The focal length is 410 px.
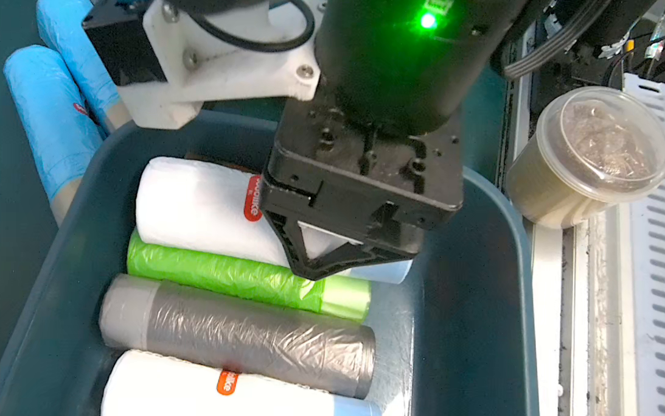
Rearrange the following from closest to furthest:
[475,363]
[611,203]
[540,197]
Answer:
[475,363] < [611,203] < [540,197]

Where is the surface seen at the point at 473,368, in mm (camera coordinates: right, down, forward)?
(79, 89, 249)

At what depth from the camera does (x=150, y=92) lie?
0.159 m

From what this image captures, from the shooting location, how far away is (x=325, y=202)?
6.11 inches

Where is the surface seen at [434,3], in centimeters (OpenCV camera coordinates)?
(2.6, -5.1, 12.1)

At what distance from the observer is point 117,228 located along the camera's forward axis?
227 millimetres

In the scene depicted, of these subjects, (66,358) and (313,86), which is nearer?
(313,86)

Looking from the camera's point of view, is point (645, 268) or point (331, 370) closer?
point (331, 370)

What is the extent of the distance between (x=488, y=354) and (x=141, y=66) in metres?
0.222

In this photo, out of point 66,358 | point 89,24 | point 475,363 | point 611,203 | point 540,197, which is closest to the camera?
point 89,24

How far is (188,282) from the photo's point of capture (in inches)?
9.20

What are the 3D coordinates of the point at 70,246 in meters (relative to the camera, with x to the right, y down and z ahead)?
(-0.139, 0.019, 0.196)

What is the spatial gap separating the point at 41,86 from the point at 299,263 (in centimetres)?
22.7

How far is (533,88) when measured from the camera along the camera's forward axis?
0.393 meters

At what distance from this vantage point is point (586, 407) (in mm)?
285

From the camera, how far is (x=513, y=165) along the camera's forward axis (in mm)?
344

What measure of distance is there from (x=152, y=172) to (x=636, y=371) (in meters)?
0.333

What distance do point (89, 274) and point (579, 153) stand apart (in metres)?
0.309

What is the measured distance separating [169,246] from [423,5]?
0.591ft

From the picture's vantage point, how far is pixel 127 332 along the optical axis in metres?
0.211

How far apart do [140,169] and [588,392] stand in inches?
12.45

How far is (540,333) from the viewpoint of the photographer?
301 mm

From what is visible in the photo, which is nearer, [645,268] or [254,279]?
[254,279]
